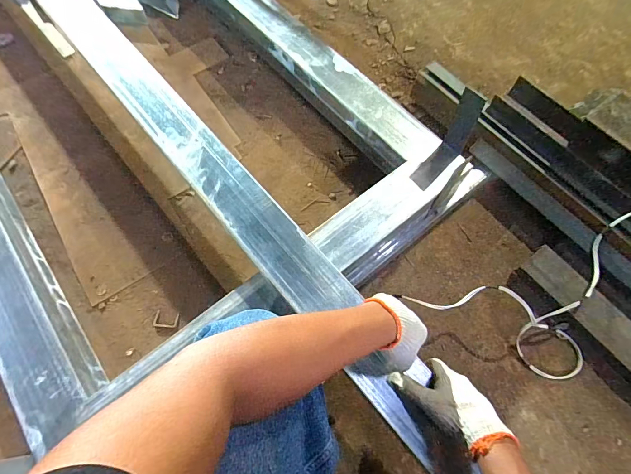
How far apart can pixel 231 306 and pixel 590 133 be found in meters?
0.802

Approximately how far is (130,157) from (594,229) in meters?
1.121

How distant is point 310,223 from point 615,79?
3.141ft

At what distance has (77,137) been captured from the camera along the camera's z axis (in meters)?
0.970

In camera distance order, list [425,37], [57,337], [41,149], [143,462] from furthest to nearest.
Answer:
[425,37] > [41,149] > [57,337] > [143,462]

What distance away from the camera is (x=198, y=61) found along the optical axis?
1.100 meters

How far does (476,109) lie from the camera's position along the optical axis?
673mm

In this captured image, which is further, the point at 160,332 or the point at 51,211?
the point at 51,211

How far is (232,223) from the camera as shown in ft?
2.041

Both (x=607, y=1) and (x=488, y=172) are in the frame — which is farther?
(x=607, y=1)

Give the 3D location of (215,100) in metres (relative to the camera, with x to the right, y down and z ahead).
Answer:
(-0.296, -0.402, 1.037)

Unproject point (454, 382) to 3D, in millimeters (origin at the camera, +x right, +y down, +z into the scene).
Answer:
(195, 203, 492)

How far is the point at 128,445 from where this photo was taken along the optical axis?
0.196 m

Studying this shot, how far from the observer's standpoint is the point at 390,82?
1.036 meters

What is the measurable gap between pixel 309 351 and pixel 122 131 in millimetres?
931

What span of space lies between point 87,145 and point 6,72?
42.3 centimetres

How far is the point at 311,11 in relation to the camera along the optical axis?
1.172 m

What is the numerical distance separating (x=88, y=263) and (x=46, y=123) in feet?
1.582

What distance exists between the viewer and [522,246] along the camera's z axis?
2.720 ft

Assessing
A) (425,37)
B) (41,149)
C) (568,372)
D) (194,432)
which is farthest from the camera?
(425,37)

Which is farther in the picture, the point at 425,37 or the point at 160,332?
the point at 425,37

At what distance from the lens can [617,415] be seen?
0.695m

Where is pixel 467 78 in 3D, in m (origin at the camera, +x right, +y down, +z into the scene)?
(0.444, -0.461, 1.022)
